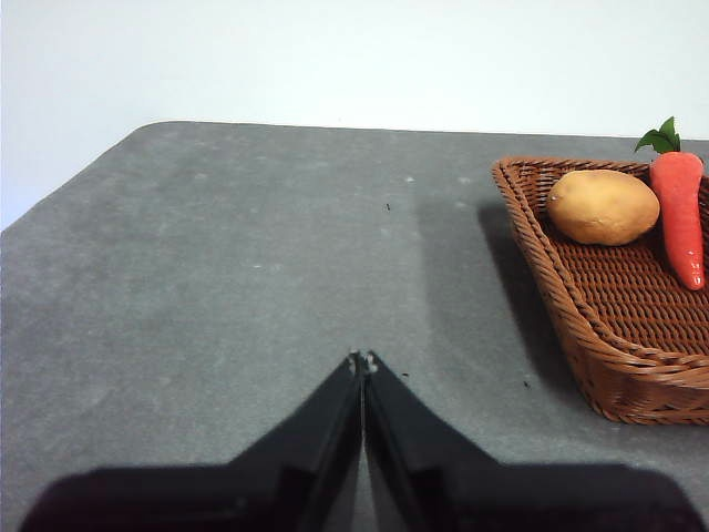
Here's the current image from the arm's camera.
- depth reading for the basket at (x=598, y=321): 0.25m
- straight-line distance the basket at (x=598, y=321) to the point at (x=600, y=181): 0.19m
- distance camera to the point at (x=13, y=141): 0.73m
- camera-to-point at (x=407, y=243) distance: 0.45m
